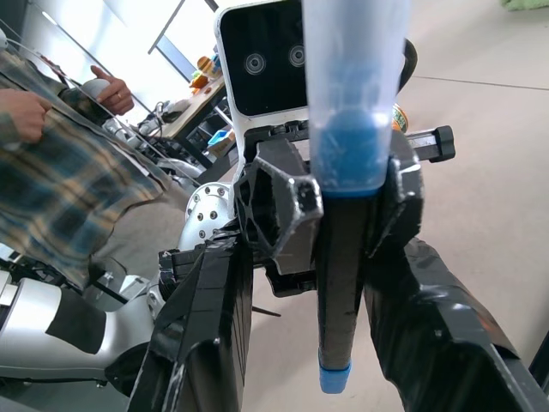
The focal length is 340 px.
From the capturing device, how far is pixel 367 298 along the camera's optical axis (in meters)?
0.080

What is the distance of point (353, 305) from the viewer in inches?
3.15

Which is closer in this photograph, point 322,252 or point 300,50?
point 322,252

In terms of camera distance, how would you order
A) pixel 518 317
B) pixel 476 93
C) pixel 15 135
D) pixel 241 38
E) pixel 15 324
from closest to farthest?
1. pixel 241 38
2. pixel 518 317
3. pixel 15 324
4. pixel 476 93
5. pixel 15 135

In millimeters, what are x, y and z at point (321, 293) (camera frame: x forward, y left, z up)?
(76, -12, -20)

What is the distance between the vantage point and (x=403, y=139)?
0.063 m

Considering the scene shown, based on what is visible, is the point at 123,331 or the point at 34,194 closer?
the point at 123,331

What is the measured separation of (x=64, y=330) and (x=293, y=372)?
180 mm

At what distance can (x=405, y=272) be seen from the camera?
0.224ft

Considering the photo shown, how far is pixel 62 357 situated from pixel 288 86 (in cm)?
26.2

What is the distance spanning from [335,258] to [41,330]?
0.271 metres

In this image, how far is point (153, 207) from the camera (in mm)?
724

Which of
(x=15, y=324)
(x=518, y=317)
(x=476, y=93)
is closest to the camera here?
(x=518, y=317)

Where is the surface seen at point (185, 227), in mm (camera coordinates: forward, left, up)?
(254, 63, -16)

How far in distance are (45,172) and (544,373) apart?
0.753m

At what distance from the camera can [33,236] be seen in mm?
634

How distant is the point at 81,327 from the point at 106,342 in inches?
0.92

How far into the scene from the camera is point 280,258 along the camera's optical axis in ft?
0.218

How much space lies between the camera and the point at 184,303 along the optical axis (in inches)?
2.51

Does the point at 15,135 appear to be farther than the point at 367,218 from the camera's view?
Yes

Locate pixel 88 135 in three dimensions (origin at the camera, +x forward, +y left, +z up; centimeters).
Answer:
(72.1, 38.8, 15.1)

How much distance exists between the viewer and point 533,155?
0.771 ft
